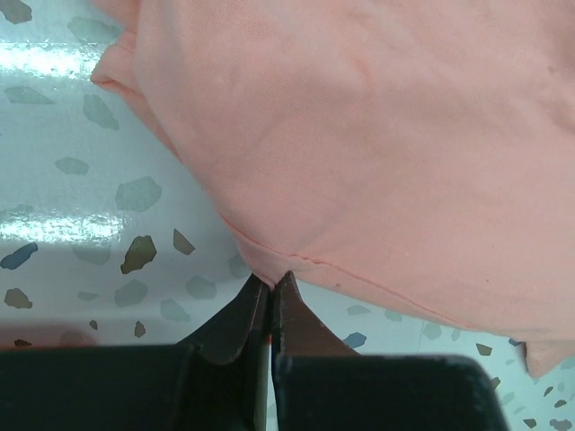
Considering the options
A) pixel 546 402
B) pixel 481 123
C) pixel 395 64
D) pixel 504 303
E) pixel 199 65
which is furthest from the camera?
pixel 546 402

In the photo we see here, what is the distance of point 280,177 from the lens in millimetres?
156

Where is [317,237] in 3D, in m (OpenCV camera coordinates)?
(0.012, 0.009, 0.168)

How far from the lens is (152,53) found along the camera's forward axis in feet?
0.421

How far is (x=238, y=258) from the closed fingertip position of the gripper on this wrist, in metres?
0.031

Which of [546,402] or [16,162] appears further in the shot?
[546,402]

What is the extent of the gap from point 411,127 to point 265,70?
0.246 ft

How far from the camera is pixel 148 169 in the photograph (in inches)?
5.87

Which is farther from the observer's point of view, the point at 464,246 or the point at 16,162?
the point at 464,246

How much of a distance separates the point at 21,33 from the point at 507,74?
0.688 ft

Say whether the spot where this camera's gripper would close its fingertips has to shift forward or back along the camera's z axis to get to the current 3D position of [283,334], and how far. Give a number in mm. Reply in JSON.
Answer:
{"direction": "back", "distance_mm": 68}

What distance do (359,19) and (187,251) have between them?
12.8 centimetres

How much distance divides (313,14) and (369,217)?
94 millimetres

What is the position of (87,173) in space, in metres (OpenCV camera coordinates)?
(-0.085, -0.018, 0.143)

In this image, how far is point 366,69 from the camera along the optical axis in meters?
0.152

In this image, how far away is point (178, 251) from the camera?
6.41 inches

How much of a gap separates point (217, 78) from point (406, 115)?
8.8cm

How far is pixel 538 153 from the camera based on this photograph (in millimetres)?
191

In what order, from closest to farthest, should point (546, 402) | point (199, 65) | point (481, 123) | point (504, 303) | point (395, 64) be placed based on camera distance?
point (199, 65) → point (395, 64) → point (481, 123) → point (504, 303) → point (546, 402)

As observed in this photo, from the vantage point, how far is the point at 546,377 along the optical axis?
0.273 metres

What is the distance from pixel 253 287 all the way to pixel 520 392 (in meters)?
0.268

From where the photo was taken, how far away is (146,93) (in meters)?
0.131

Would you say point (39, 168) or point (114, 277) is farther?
point (114, 277)

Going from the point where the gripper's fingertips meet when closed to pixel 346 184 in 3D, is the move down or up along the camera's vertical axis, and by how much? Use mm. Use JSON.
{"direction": "up", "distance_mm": 40}

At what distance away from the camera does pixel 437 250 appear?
0.617 feet

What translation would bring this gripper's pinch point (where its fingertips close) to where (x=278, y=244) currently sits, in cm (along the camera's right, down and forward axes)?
(0.2, -1.2, 1.4)

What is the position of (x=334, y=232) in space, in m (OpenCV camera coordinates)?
(0.020, 0.007, 0.170)
